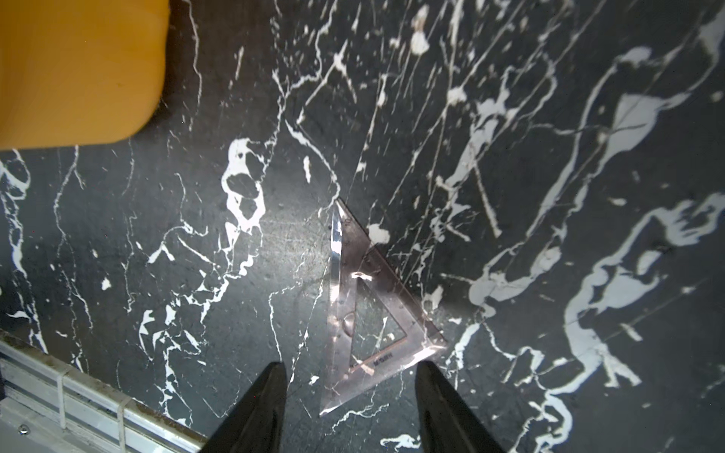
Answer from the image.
Operator: From the tips of the fingers, how far forward along the approach axis is the set square at (340, 282)?
Robot: 1.7 inches
Operator: left/right distance from the fingertips to the set square at (340, 282)
Robot: 0.3 inches left
Operator: Up or down, and how much, to bring the fingers in line with the set square at (340, 282) in the wrist camera picture?
Robot: 0.3 inches up
